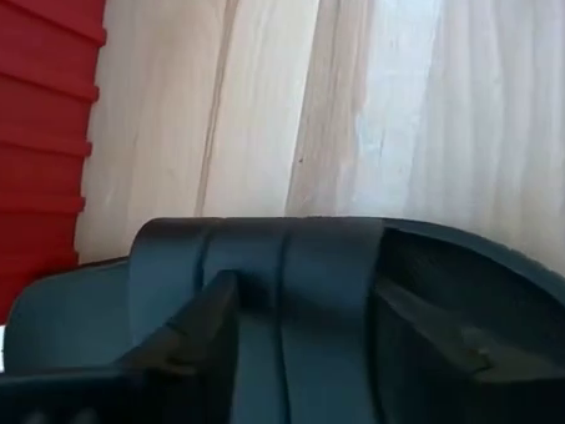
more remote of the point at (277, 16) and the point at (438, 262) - The point at (277, 16)
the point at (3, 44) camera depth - 16.7 centimetres
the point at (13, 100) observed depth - 17.3 centimetres
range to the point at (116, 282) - 16.2 centimetres
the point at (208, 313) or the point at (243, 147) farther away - The point at (243, 147)
